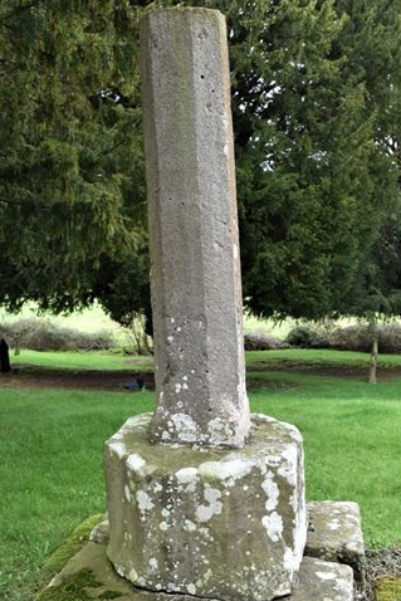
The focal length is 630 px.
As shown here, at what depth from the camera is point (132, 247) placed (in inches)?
310

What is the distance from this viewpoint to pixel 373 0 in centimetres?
1602

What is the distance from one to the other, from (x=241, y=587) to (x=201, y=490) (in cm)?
47

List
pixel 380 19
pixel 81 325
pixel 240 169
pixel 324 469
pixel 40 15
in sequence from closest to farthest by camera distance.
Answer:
pixel 40 15
pixel 324 469
pixel 240 169
pixel 380 19
pixel 81 325

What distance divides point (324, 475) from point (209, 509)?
13.2 feet

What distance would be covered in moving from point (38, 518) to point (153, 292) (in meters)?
2.84

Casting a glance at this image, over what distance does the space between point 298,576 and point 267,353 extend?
968 inches

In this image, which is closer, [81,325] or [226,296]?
[226,296]

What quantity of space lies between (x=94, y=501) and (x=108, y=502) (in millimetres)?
2569

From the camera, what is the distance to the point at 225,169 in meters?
3.11

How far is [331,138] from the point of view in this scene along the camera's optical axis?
14.5 metres

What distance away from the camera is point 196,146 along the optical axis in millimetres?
3072

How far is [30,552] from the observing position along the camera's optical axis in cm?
429

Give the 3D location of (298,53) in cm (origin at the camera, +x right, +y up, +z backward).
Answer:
(204, 512, -1369)

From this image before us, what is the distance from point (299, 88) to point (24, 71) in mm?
9505

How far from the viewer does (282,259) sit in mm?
13670

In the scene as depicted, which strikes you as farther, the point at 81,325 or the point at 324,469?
the point at 81,325

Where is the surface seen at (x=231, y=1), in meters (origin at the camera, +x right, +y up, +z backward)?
(0.64, 6.05, -13.46)

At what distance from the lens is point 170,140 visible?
10.2ft

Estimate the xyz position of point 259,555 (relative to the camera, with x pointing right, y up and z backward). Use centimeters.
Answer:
(26, -113, -272)

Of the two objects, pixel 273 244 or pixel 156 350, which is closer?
pixel 156 350

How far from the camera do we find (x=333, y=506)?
12.7 ft

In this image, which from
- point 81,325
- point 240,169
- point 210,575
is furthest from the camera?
point 81,325
